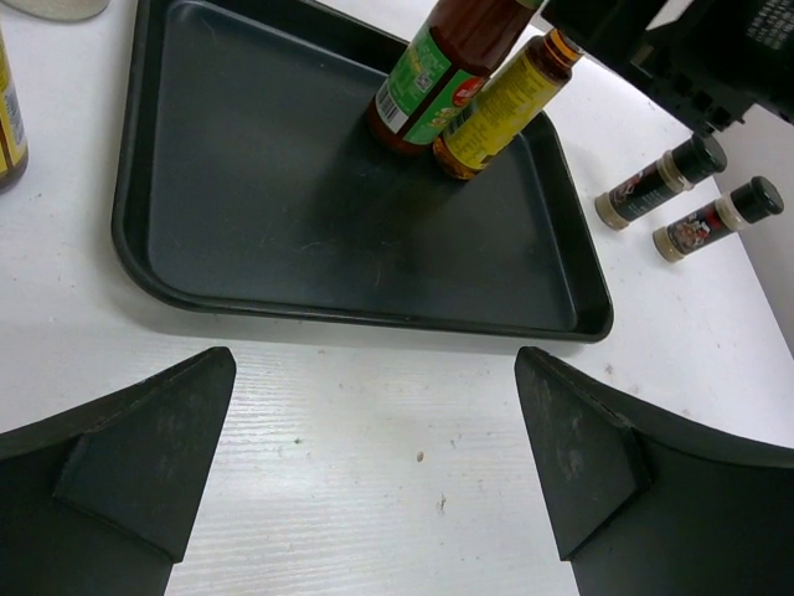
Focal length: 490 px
Input: How far left/right must the TCP travel to sit in line with the slim bottle at (x=467, y=37) in cm? Leave out the unit. Count right as positive.
Output: 5.0
Input: Given the gripper's current pointing direction, how far ahead of the fingertips is the slim bottle at (x=467, y=37) in cm? Leave out the unit.
Output: 20.7
Input: How far from the tips of my gripper is the black tray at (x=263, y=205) in cm? Leave out the unit.
Output: 16.0
